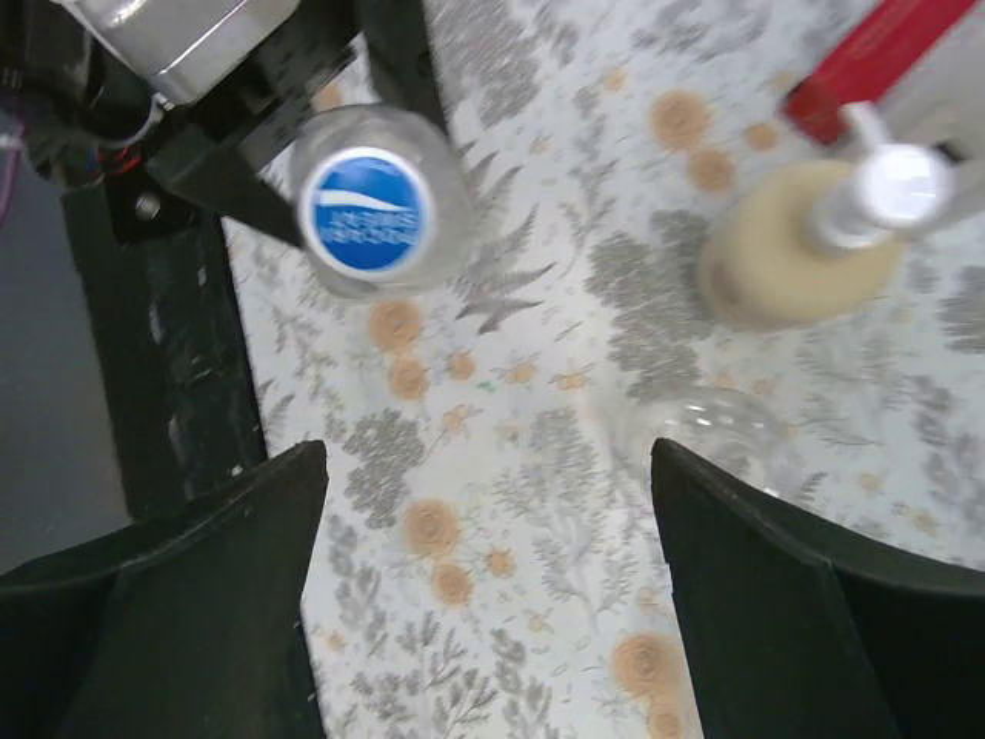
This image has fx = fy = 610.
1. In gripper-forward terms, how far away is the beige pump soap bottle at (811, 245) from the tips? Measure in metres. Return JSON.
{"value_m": 0.133}
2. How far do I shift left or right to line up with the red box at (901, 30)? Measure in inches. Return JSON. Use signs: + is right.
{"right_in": 9.1}
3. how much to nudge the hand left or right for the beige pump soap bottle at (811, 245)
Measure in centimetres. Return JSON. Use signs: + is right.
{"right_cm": 14.1}
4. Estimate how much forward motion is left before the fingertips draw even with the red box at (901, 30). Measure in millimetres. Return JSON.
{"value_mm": 286}
